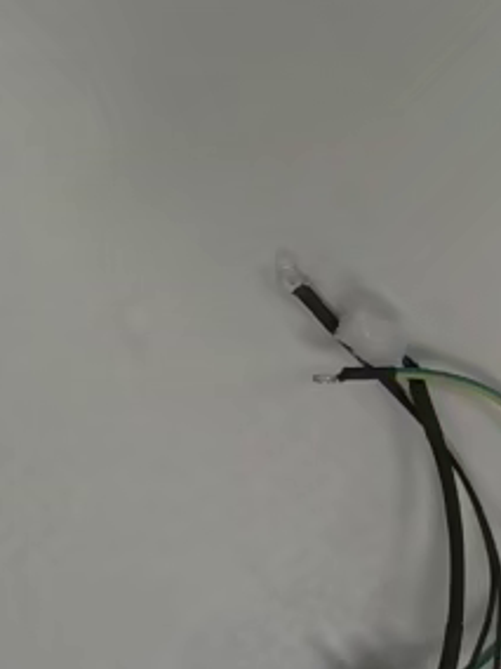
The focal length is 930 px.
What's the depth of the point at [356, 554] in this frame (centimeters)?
That's 31.6cm.

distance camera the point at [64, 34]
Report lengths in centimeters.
30.7cm.

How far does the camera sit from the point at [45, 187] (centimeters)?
Roughly 31.1cm.

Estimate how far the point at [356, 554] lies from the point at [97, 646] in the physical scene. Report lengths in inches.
The distance is about 3.6in.

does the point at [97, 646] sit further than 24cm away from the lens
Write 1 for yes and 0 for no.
1

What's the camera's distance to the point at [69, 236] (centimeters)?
That's 31.2cm.

